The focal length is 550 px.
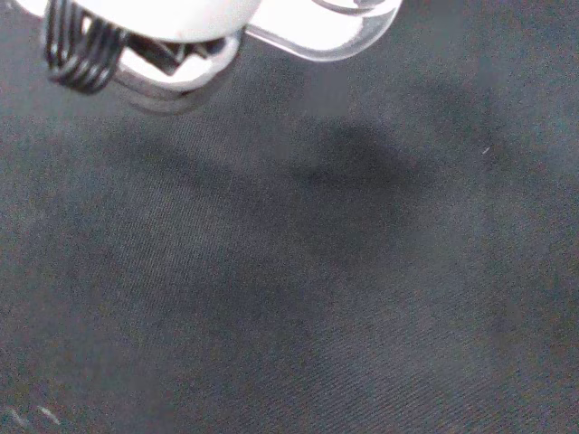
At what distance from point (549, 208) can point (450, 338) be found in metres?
0.05

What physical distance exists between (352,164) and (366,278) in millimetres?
38

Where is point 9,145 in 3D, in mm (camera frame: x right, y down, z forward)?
(-79, -20, 155)

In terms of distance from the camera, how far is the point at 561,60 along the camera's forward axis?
198 millimetres

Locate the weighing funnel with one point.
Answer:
(326, 37)

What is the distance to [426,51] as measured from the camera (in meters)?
0.19

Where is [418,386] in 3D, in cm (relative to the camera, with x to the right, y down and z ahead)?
(2.9, 3.9, 12.9)

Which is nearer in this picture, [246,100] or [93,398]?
[93,398]

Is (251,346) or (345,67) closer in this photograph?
(251,346)

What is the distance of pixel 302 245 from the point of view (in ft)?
0.48

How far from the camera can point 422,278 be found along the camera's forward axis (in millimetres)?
145

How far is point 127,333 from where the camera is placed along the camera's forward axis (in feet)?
0.42

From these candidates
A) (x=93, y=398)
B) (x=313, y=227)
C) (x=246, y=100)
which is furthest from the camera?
(x=246, y=100)

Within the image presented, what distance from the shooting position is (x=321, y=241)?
148 mm

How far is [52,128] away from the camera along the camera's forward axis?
160mm

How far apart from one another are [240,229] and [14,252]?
56 mm

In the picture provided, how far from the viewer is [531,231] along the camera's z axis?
0.513ft
